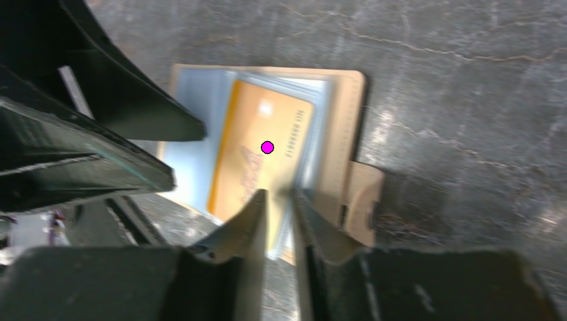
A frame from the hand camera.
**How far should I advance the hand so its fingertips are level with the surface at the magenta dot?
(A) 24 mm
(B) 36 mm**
A

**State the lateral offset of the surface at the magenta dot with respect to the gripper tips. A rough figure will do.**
Left 7 mm

